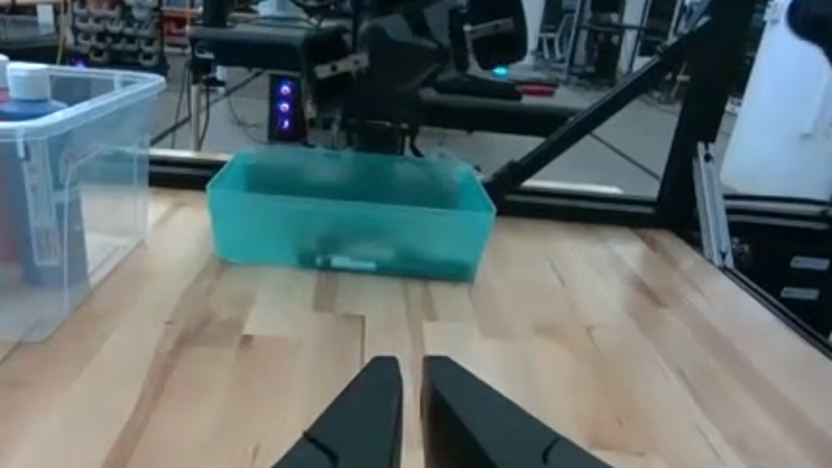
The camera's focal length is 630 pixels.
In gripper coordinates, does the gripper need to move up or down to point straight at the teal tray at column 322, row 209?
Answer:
down
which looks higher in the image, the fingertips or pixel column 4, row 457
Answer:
the fingertips
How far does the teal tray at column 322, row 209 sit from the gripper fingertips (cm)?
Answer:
44.1
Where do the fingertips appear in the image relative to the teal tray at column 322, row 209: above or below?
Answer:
below
